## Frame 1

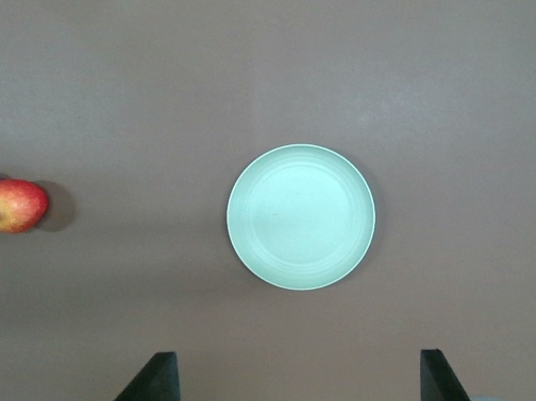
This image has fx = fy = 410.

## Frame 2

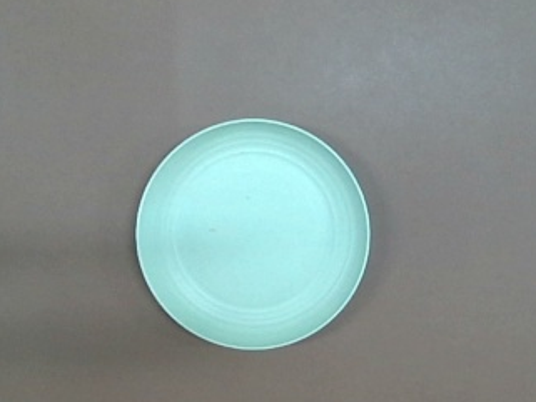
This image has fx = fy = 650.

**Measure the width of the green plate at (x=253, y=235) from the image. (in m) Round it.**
0.23 meters

